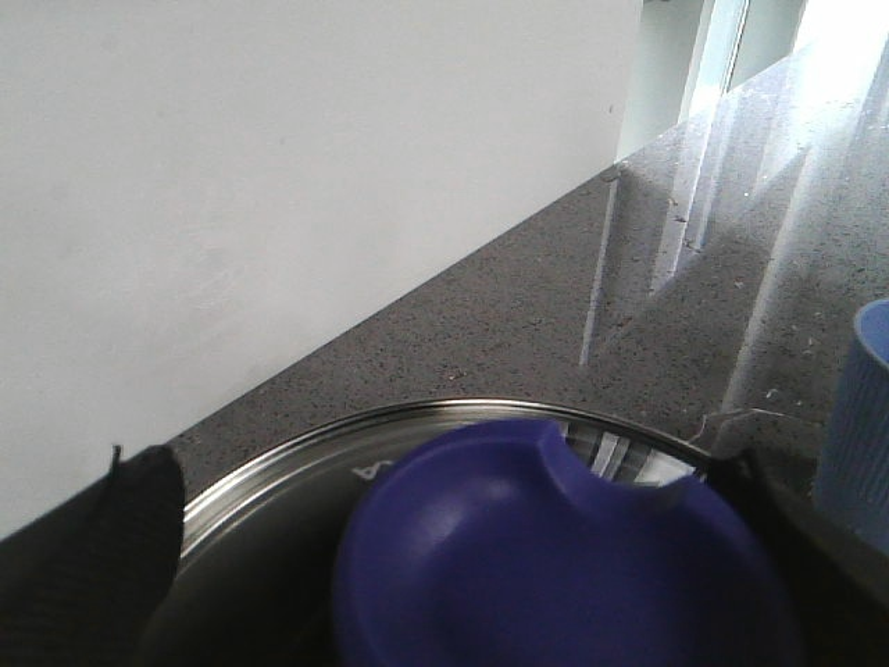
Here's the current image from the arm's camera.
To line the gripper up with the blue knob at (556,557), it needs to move 1.7cm right.
